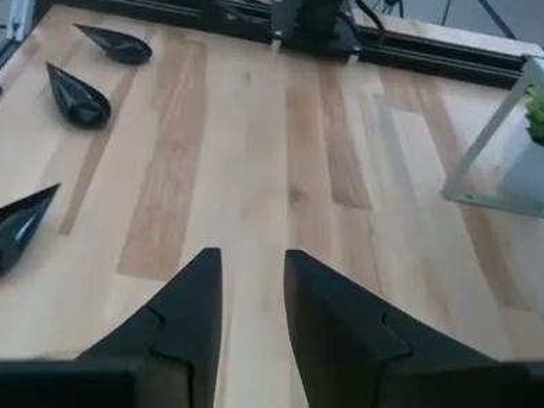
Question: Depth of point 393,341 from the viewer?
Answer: ~6.7 centimeters

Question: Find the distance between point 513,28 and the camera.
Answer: ~289.4 centimeters

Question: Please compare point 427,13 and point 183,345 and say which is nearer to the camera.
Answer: Point 183,345

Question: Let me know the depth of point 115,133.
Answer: ~43.6 centimeters

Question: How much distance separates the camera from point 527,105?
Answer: ~48.3 centimeters

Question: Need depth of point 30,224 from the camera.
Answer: ~32.2 centimeters

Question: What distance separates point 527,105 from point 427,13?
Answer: ~263.6 centimeters

